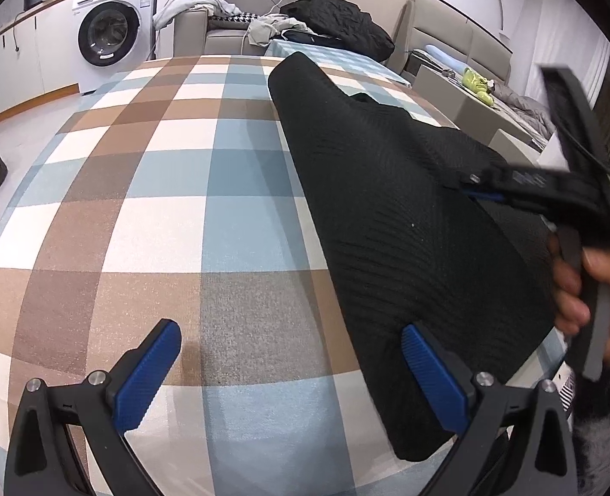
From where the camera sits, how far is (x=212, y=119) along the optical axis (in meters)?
0.274

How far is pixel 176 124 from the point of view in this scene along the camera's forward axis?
255 millimetres

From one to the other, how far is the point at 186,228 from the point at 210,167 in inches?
2.90

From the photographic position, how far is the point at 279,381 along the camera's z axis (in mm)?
129

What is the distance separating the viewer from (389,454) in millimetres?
111

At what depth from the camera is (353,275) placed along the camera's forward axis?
15.0cm

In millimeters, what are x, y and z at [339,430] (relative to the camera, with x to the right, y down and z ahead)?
(20, 98, 117)

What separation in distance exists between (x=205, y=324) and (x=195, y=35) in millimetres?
1841

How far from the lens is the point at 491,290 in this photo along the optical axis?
0.562ft

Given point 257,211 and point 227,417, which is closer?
point 227,417

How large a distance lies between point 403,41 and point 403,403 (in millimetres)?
3043

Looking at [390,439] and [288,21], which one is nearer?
[390,439]

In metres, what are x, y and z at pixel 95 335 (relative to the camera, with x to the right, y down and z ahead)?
(-0.120, 0.051, 0.112)

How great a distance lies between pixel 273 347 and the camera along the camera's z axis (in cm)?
14.0

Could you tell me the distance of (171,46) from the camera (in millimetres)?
1292

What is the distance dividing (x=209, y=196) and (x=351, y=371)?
16.2 cm

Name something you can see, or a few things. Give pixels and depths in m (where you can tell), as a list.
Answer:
- checked tablecloth (160, 216): 0.175 m
- washing machine (111, 35)
- black jacket (341, 23): 1.282 m

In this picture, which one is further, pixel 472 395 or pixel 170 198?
pixel 170 198
